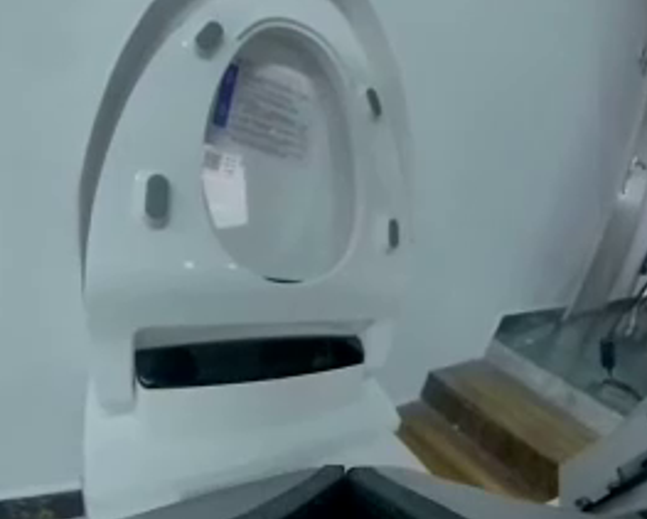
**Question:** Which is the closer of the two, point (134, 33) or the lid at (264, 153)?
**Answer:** point (134, 33)

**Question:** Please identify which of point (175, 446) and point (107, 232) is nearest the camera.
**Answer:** point (107, 232)

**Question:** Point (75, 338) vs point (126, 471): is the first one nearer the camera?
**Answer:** no

